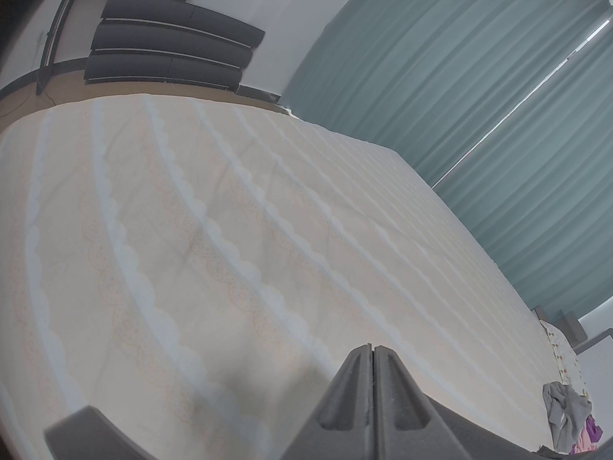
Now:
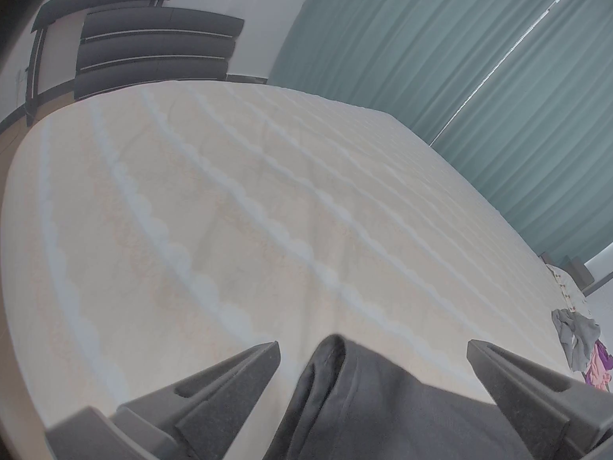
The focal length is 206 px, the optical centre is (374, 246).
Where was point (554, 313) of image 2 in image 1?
[545, 387]
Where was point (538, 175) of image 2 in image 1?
[541, 227]
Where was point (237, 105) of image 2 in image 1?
[201, 136]
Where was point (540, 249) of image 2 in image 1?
[536, 301]
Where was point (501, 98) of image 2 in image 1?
[511, 145]
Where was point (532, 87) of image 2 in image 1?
[544, 136]
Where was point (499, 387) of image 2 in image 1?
on the gripper
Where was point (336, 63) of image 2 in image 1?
[349, 89]
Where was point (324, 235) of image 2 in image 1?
[260, 370]
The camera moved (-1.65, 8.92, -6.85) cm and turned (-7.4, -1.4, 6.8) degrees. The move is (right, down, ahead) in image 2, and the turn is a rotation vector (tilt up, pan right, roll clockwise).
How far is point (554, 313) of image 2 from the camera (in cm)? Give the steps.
In image 1: (545, 387)
Lens distortion: too large to triangulate
Depth by eye ≈ 53.9 cm
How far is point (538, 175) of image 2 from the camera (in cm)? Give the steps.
In image 1: (541, 227)
Lens distortion: too large to triangulate
Depth by eye ≈ 121.5 cm
